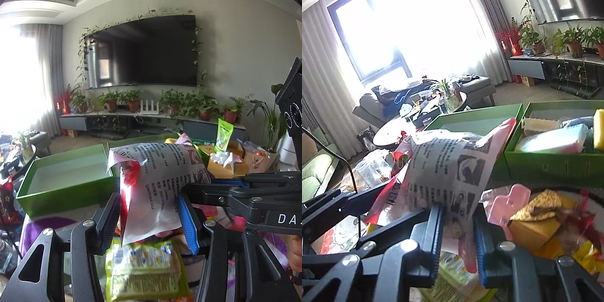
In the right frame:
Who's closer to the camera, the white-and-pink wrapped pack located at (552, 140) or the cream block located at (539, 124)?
The white-and-pink wrapped pack.
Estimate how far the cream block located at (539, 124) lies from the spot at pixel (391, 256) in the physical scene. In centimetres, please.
Roughly 37.3 centimetres.
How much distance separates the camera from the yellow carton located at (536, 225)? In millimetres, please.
Roughly 183 millimetres.
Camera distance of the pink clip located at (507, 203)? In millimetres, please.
Roughly 233 millimetres.
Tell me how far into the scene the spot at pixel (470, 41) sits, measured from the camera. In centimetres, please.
Roughly 242.0 centimetres.
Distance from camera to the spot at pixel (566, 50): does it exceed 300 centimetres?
No.
